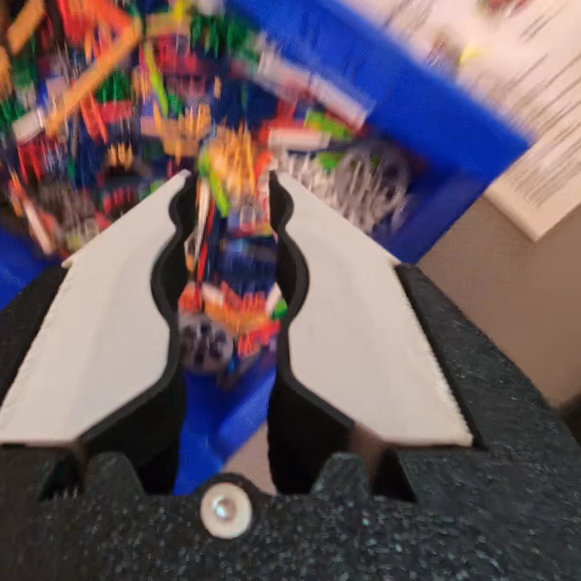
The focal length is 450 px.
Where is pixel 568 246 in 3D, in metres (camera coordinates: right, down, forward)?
(0.143, -0.028, 0.256)

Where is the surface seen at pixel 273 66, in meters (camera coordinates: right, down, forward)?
(-0.011, -0.122, 0.225)

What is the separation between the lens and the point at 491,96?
0.24 metres

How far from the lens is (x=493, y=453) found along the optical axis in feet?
0.23

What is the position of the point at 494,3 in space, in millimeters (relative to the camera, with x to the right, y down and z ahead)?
(102, -149, 222)

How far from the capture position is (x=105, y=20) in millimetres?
228

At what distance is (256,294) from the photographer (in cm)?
26.8

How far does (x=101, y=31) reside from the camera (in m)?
0.23

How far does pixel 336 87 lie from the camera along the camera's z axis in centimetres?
21.7

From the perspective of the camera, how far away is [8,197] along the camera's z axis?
0.26 m

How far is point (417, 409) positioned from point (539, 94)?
0.749 ft

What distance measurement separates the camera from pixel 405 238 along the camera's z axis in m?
0.21

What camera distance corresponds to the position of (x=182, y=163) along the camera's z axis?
249mm
